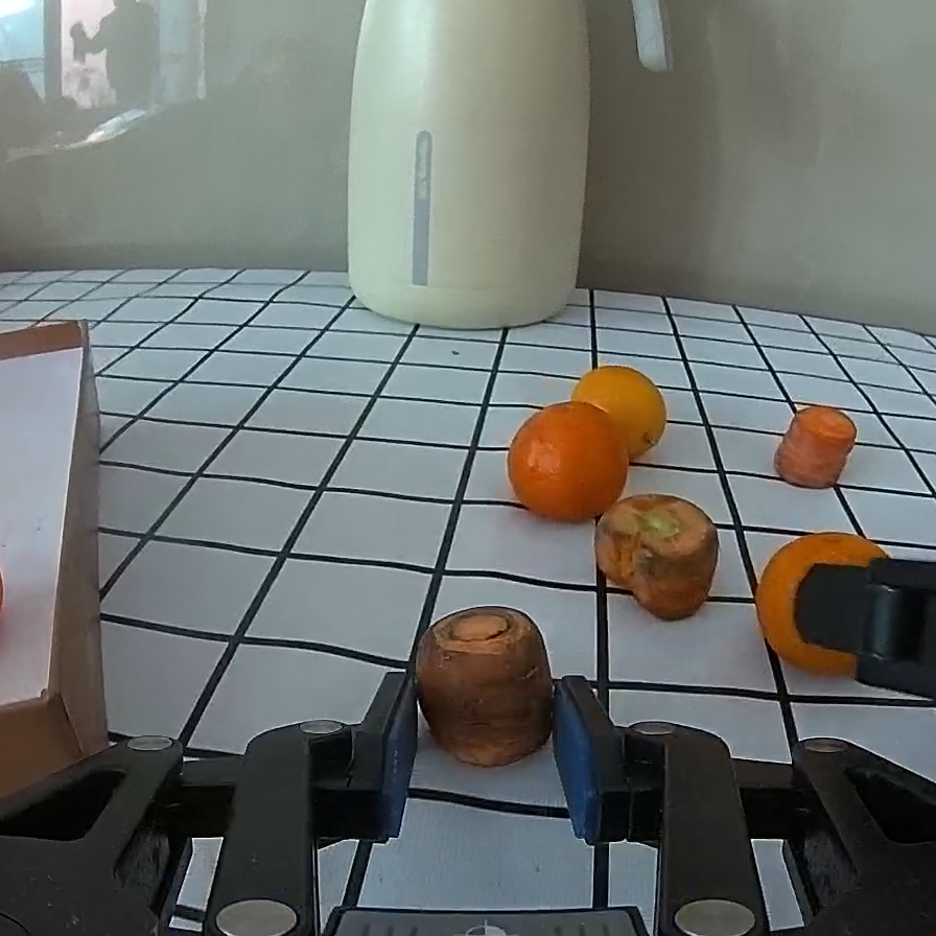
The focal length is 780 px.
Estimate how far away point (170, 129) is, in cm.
49.8
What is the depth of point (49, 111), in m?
0.493
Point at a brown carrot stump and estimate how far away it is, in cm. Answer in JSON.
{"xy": [485, 689], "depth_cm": 13.8}
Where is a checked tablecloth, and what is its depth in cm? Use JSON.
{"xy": [300, 517], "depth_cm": 24.9}
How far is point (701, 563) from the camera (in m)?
0.206
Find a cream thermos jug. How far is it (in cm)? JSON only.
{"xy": [477, 99], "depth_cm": 34.8}
